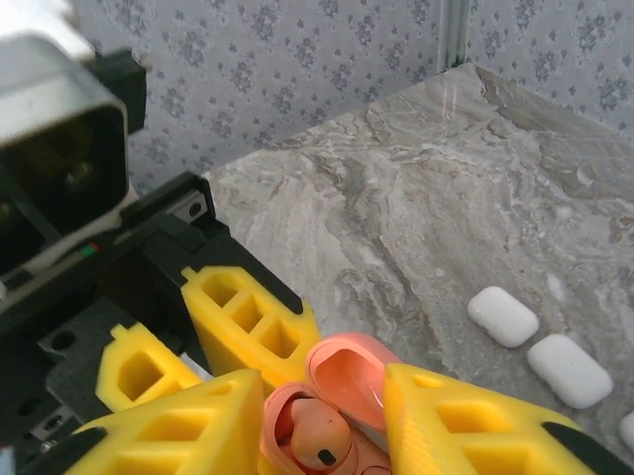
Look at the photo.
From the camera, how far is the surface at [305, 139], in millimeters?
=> about 641 millimeters
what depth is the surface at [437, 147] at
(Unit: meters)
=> about 0.568 meters
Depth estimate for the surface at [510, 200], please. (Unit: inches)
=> about 18.8 inches
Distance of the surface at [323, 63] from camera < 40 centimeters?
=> no
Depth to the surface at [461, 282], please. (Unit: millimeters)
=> about 414 millimeters
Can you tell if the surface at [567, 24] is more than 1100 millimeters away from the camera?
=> no
